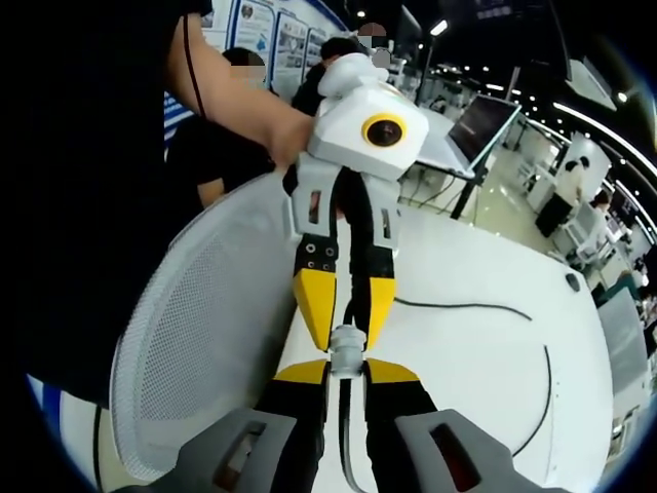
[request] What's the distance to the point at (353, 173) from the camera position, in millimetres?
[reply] 162 millimetres.
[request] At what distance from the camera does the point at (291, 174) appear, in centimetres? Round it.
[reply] 14 centimetres.
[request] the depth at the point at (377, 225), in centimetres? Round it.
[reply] 15 centimetres.
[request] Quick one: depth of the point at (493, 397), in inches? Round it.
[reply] 9 inches.
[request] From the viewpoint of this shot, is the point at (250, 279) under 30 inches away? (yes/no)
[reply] Yes.
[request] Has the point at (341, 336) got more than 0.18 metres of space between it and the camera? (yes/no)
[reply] No.
